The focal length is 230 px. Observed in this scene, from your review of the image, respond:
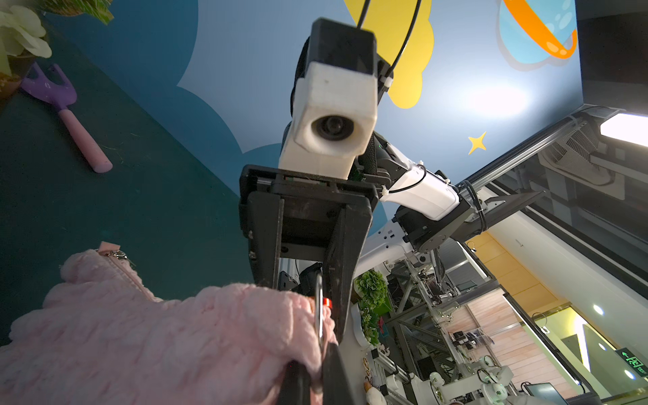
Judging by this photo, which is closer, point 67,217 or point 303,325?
point 303,325

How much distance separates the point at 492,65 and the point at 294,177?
0.686 meters

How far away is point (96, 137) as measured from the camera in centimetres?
39.0

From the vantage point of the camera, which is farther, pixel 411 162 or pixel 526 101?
pixel 526 101

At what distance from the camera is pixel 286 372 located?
7.4 cm

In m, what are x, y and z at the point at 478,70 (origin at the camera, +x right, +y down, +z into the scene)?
(0.399, -0.344, 0.568)

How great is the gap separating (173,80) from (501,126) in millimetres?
861

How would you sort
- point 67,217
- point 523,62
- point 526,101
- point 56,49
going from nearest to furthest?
point 67,217, point 56,49, point 523,62, point 526,101

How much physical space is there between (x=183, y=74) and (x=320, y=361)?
651 mm

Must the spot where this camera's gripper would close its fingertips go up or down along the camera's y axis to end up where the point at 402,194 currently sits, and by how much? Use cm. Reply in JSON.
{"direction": "up", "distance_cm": 8.1}

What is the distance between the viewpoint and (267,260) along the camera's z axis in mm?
147

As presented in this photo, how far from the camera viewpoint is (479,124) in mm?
631

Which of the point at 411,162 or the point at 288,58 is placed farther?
the point at 288,58

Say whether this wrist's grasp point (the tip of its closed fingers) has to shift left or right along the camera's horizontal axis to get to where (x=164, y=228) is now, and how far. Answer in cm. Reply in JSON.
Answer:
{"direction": "left", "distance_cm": 27.9}

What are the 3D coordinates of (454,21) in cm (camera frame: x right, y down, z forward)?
(30.9, -41.9, 51.9)

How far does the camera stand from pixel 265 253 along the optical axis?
5.79 inches

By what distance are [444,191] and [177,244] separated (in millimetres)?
475

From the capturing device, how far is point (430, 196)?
1.200 feet

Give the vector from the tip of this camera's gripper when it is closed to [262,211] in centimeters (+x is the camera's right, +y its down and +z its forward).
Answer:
(-3.8, -5.4, 5.3)

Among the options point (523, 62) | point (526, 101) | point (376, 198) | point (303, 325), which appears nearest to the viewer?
point (303, 325)

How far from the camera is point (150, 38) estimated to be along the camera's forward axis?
486 millimetres

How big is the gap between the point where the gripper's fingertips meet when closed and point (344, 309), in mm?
57

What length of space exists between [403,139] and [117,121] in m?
0.666

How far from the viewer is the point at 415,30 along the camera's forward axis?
523 millimetres

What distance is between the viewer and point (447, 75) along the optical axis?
0.571 m

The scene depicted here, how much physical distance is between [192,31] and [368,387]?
92.8 centimetres

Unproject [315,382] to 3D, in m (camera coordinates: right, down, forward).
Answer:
(-0.002, 0.049, 0.071)
